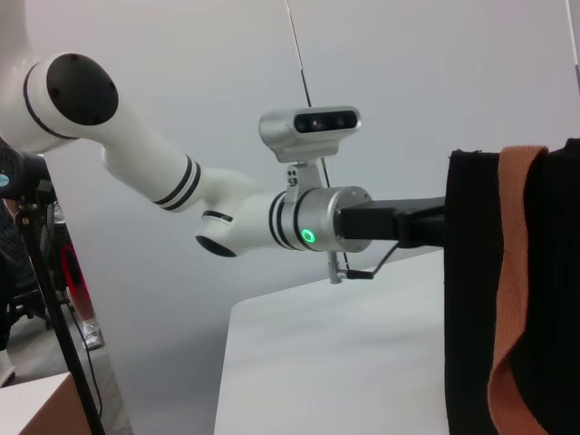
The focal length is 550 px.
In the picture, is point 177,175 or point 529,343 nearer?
point 529,343

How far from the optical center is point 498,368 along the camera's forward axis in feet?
0.993

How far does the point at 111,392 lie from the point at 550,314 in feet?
7.573

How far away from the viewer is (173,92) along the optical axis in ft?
2.664

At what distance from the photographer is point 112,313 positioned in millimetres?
874

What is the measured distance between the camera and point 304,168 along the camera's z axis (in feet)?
1.800

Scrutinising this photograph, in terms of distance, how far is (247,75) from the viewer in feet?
2.665

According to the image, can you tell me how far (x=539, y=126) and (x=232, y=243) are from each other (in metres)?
0.542

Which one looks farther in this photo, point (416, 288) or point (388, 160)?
point (388, 160)

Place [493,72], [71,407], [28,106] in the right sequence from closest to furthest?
[28,106], [493,72], [71,407]

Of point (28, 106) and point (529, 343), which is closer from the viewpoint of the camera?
point (529, 343)

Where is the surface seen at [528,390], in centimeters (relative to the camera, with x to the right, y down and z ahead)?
(12.5, 9.2, 29.8)

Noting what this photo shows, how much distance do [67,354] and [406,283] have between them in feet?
4.079

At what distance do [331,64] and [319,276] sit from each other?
329 millimetres

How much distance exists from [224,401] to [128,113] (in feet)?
1.011

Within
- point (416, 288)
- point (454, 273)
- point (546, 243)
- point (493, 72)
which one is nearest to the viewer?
point (546, 243)

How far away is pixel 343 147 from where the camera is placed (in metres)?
0.843

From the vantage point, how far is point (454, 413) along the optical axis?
0.357m

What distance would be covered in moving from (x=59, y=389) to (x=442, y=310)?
1086 millimetres

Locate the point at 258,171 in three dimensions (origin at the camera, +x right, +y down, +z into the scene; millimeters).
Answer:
(-57, -72, 840)

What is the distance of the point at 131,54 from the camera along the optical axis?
2.620 ft

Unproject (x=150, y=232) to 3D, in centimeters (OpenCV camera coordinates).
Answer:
(-22.6, 2.1, 85.4)

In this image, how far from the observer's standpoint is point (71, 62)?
462 mm
